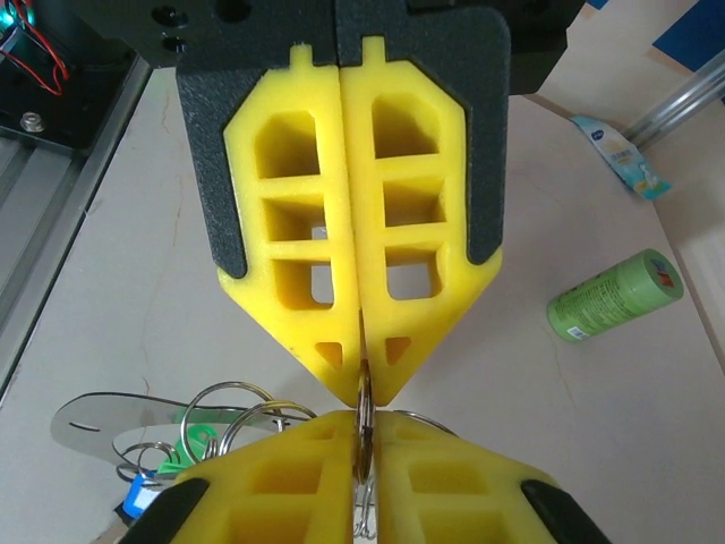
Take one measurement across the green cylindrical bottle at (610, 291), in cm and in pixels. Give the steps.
Physical size ≈ 4.8 cm
Opposite edges: (601, 274), (626, 322)
Size in pixels = √((626 - 601)² + (322 - 274)²) = 54 px
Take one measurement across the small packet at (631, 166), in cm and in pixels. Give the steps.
Physical size ≈ 16.5 cm
Opposite edges: (586, 116), (658, 195)
Size in pixels = √((658 - 586)² + (195 - 116)²) = 107 px
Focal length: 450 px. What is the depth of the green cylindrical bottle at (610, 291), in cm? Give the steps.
Depth = focal length · physical size / size in pixels = 450 · 4.8 / 54 = 40.0 cm
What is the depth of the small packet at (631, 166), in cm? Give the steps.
Depth = focal length · physical size / size in pixels = 450 · 16.5 / 107 = 69.4 cm
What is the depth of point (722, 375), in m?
0.54
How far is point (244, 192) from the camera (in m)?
0.08
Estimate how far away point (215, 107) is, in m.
0.07
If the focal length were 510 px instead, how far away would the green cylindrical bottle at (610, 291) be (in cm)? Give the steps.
Depth = focal length · physical size / size in pixels = 510 · 4.8 / 54 = 45.3 cm
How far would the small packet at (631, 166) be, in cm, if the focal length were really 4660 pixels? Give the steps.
Depth = focal length · physical size / size in pixels = 4660 · 16.5 / 107 = 718.6 cm
